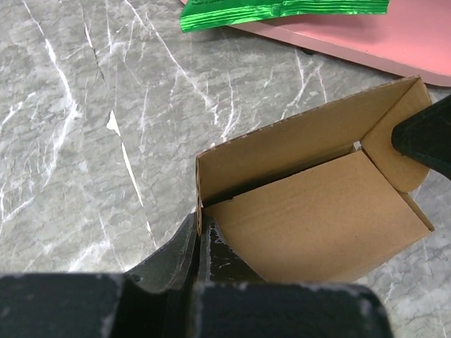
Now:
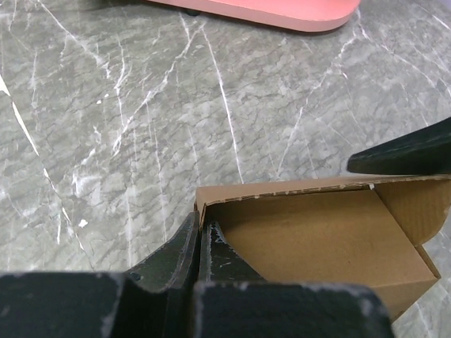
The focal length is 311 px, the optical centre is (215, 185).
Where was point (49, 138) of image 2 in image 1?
[154, 188]
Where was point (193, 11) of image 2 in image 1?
[311, 51]
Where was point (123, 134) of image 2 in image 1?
hidden
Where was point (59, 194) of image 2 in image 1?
hidden
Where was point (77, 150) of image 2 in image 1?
[180, 205]
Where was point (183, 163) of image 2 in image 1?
hidden
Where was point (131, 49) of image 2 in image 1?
[241, 91]
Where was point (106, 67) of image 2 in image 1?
[214, 111]
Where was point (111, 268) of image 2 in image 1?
out of view
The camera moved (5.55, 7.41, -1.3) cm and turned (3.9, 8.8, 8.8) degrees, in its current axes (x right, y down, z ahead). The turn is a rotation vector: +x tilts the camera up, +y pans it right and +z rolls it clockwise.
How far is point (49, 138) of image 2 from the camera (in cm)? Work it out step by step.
Same point in image 1: (154, 188)
Lens distortion: small
With the camera's turn undone = (154, 188) rotated by (-3.9, -8.8, -8.8) degrees = (105, 223)
Disparity in y = 223 - 138 = 85 px
Pixels from centre = 223 - 185 = 38 px
Depth = (focal length × move down - pixels from centre × move ahead) / disparity = (311 × 7.41 - 38 × (-1.3)) / 85 = (2304.51 - (-49.4)) / 85 = 2353.91 / 85 = 27.7 cm
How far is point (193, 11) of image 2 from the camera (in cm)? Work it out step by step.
Same point in image 1: (311, 51)
Lens distortion: small
With the camera's turn undone = (311, 51) rotated by (-3.9, -8.8, -8.8) degrees = (240, 70)
Disparity in y = 70 - 11 = 59 px
Pixels from centre = 70 - 185 = -115 px
Depth = (focal length × move down - pixels from centre × move ahead) / disparity = (311 × 7.41 - (-115) × (-1.3)) / 59 = (2304.51 - 149.5) / 59 = 2155.01 / 59 = 36.5 cm
